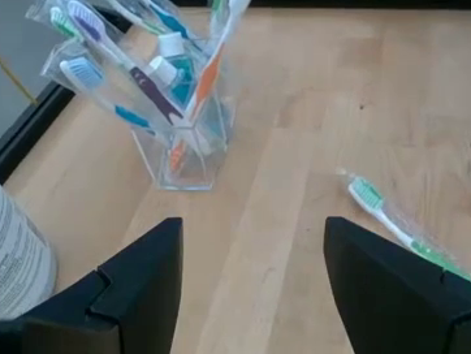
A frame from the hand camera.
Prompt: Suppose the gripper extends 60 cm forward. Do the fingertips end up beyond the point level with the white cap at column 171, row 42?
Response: yes

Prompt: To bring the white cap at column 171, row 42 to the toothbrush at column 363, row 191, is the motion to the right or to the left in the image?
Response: right

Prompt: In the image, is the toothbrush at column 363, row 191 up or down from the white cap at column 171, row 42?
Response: down

